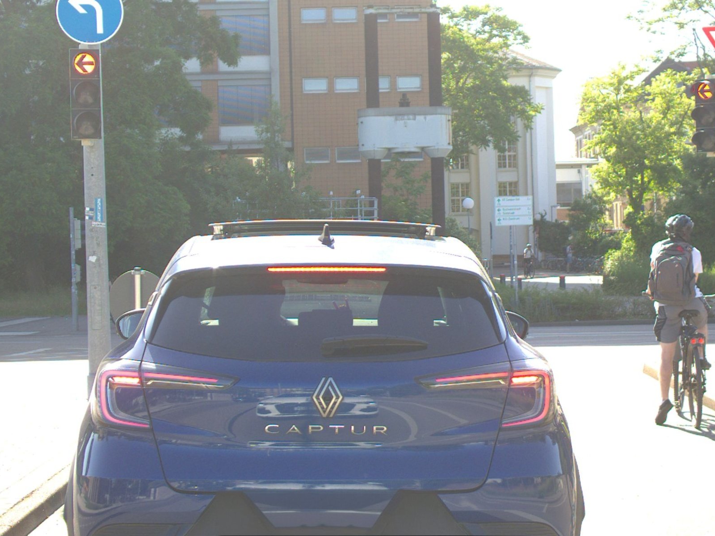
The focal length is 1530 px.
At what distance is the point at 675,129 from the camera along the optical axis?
75566mm

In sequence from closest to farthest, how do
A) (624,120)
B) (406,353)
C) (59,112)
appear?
(406,353) < (59,112) < (624,120)

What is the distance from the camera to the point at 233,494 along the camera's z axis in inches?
190

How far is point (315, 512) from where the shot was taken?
4.88 m

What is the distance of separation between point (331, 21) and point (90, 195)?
29.6 meters

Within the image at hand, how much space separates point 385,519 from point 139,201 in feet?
171

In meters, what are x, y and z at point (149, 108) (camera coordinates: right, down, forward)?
(-7.28, -5.54, 53.62)

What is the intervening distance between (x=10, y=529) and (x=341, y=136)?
72258 millimetres

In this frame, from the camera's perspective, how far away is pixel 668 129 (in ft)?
248

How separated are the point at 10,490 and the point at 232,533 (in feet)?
14.1

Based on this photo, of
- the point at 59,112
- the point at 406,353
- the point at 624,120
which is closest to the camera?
the point at 406,353

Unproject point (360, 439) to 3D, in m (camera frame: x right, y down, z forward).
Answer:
(0.01, 0.54, 4.87)

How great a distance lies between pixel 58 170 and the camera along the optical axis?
168ft

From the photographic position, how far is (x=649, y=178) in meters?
76.5

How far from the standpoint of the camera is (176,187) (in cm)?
5452

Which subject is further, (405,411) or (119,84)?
(119,84)

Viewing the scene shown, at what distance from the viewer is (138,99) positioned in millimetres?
53500

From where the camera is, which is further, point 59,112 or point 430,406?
point 59,112

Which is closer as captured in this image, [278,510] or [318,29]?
[278,510]

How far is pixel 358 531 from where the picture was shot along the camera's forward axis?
4.90m

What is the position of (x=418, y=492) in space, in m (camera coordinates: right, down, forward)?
(0.20, 0.71, 4.86)

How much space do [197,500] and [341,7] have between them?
76046 millimetres

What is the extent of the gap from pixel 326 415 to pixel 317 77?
7538 cm
